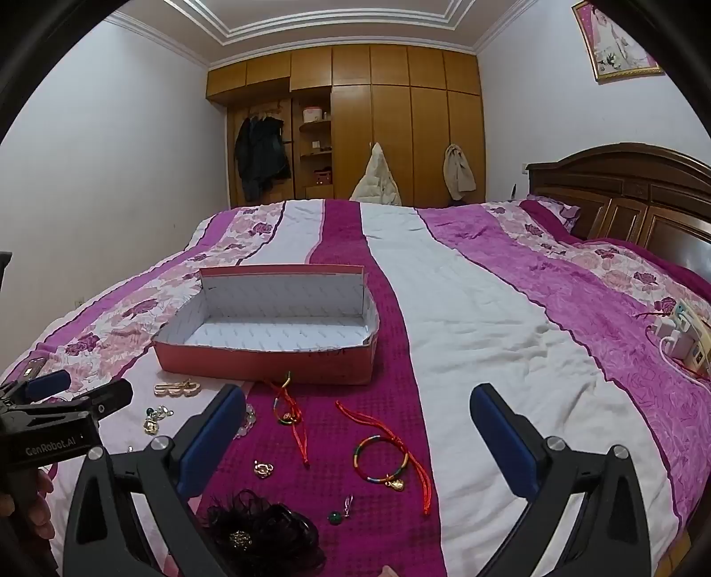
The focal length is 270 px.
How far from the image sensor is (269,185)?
291.6cm

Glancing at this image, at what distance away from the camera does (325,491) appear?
166 millimetres

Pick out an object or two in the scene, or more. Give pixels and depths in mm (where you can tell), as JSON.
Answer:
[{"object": "wooden wardrobe", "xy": [378, 124], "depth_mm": 2213}, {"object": "green pendant", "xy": [337, 516], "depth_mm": 146}, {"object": "ring", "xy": [262, 470]}, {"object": "dark headboard", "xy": [631, 190]}, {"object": "woven bracelet", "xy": [381, 462]}]

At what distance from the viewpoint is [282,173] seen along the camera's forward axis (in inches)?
111.21

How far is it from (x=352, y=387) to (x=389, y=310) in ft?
0.600

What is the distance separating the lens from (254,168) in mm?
2693

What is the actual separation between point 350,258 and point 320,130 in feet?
8.924

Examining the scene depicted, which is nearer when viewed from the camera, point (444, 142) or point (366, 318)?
point (366, 318)

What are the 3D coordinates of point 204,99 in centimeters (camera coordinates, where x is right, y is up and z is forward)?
(-167.7, 231.6, 198.9)

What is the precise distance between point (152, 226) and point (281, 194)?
1.642m

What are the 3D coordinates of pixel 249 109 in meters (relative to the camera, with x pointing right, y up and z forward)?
(-1.312, 2.471, 2.529)

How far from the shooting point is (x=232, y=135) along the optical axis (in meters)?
2.663

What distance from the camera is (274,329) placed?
1.277 feet

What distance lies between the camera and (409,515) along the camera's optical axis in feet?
0.472

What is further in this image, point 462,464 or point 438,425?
point 438,425

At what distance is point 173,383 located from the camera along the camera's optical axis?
0.267 m

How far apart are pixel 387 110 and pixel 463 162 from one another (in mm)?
915

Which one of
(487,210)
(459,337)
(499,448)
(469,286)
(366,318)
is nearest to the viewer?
(499,448)
